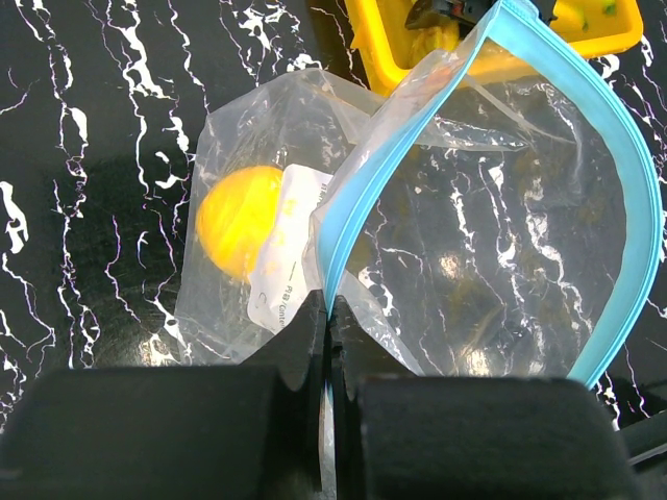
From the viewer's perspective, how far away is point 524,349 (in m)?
0.357

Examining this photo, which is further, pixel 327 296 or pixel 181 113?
pixel 181 113

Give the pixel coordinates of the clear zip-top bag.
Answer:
(500, 261)

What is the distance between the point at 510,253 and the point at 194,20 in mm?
335

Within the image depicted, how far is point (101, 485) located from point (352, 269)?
0.306m

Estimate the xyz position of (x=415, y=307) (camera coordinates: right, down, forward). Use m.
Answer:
(0.067, 0.045, 0.341)

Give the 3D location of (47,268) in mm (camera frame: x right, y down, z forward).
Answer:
(-206, 10, 288)

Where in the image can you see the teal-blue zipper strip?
[638,208]

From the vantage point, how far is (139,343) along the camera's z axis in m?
0.294

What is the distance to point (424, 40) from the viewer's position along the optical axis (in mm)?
327

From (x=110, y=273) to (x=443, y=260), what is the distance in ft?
0.865

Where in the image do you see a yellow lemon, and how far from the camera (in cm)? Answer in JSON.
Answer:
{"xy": [235, 219], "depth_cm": 26.3}

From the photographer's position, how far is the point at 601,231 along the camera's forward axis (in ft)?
1.222

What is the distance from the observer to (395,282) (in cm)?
33.9

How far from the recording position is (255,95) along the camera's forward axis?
12.92 inches

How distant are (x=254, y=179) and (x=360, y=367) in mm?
208

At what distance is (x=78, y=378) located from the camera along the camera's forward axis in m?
0.035

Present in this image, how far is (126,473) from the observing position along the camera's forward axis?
0.099 ft

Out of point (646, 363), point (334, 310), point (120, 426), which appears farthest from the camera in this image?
point (646, 363)

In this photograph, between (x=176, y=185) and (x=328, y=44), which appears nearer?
(x=176, y=185)
